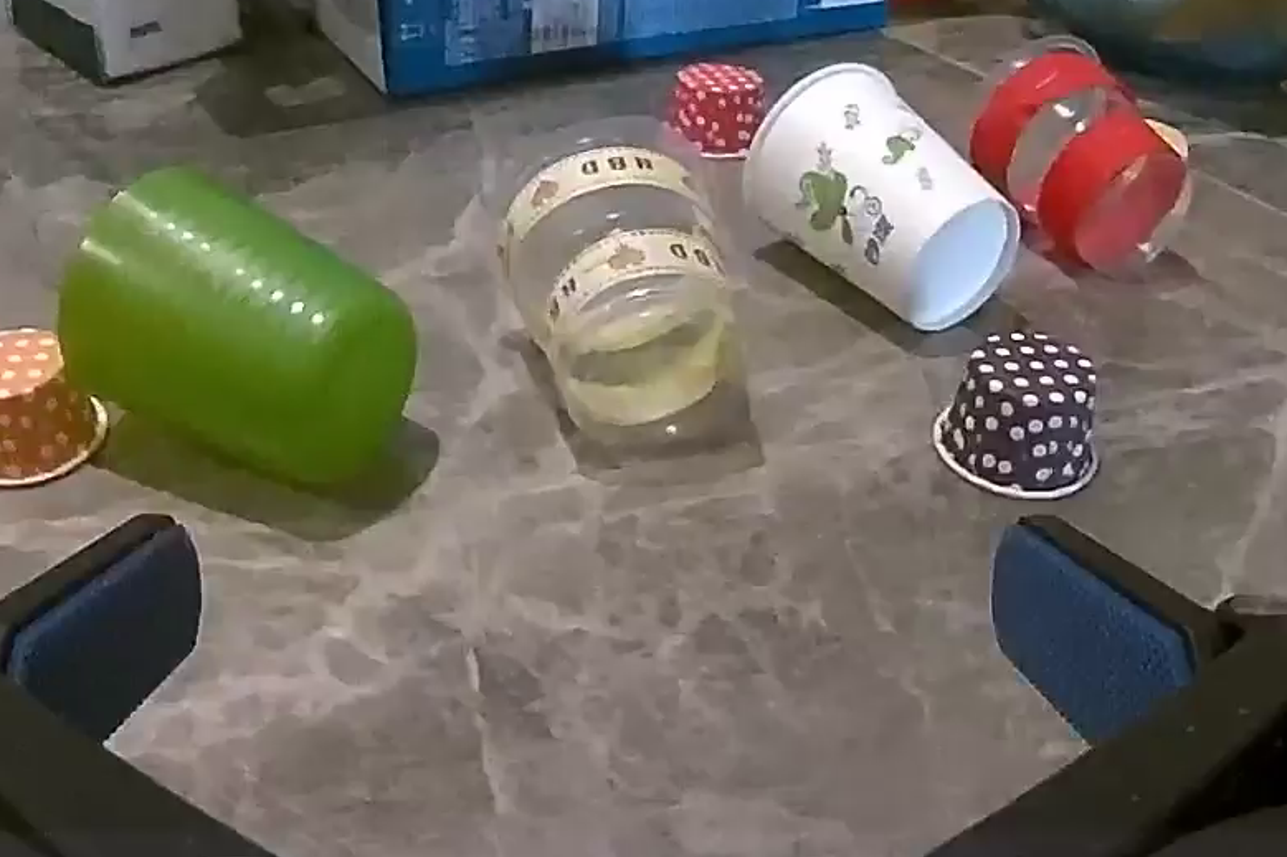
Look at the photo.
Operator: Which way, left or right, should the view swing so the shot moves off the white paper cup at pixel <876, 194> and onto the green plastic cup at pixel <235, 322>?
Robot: left
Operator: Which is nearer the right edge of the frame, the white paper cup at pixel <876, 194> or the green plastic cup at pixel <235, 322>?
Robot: the white paper cup
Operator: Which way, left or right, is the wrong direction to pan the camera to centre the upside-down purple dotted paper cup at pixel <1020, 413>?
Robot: left
